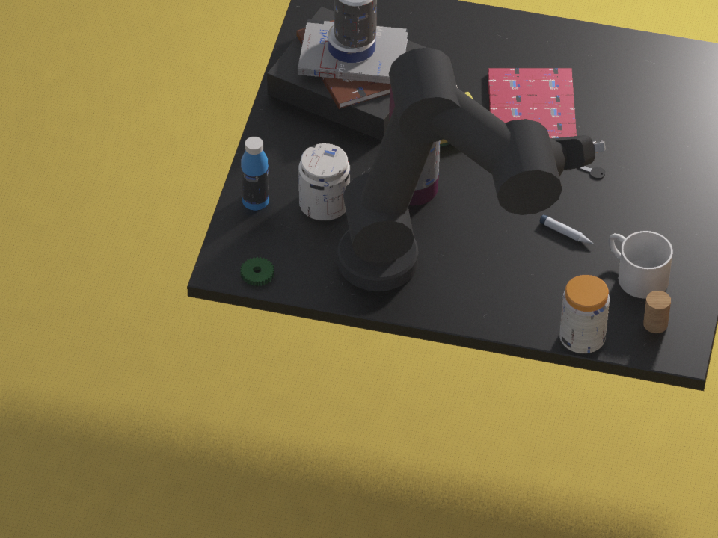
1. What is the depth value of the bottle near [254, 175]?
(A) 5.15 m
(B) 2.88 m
(A) 5.15 m
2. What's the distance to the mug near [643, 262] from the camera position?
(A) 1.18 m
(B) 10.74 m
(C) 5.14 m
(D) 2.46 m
(C) 5.14 m
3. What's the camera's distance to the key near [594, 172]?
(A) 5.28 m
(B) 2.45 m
(A) 5.28 m
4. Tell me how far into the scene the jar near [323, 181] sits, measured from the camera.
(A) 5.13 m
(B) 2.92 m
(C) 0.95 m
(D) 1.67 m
(A) 5.13 m
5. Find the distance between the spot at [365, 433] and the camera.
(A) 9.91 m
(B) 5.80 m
(B) 5.80 m
